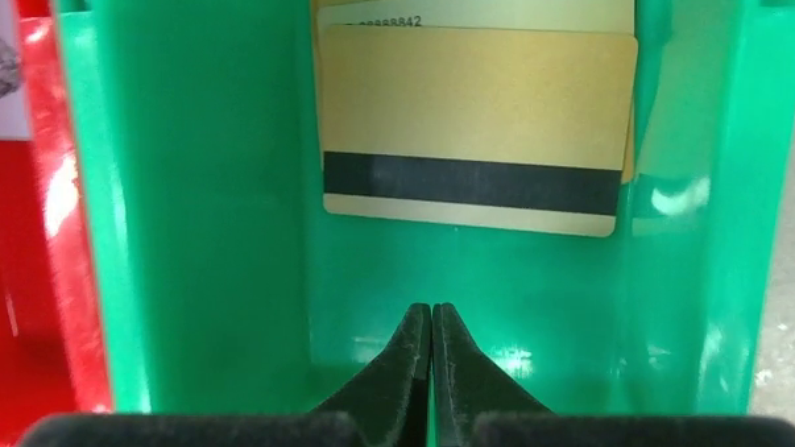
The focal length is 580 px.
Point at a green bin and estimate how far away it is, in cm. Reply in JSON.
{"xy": [198, 194], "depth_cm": 12.8}
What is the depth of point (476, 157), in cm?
16.3
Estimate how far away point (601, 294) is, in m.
0.17
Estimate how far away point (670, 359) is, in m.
0.12
